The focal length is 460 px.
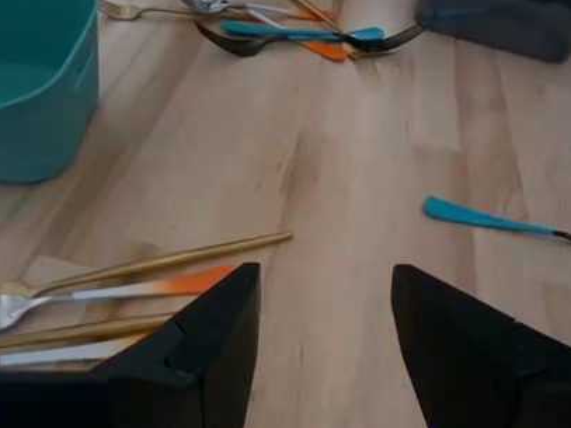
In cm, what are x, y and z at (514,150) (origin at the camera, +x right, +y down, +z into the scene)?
(20.0, -5.5, 39.3)

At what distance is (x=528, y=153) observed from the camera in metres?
0.395

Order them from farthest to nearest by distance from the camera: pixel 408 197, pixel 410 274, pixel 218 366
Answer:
pixel 408 197, pixel 410 274, pixel 218 366

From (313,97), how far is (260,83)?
0.161 ft

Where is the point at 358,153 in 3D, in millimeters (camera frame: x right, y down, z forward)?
(58, -48, 363)

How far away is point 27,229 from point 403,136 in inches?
11.39

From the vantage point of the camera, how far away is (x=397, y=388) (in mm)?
251

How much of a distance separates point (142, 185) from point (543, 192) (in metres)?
0.314

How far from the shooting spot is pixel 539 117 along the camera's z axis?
0.431 metres

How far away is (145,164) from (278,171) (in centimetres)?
9.6

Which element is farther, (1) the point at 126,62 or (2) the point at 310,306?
(1) the point at 126,62

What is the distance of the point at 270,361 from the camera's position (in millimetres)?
250

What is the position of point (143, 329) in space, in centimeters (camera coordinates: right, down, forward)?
(-7.8, 6.3, 25.1)

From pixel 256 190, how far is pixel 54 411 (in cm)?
29.2

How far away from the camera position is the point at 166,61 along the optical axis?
40.4 cm

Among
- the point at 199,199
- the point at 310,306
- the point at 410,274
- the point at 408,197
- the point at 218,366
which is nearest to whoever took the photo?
the point at 218,366

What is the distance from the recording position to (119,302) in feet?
0.850

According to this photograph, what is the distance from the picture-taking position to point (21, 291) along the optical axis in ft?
0.833

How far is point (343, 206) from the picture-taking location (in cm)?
32.7

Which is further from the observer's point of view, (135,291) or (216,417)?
(135,291)

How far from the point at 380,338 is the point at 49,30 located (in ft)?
1.066

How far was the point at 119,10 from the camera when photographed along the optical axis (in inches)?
17.24
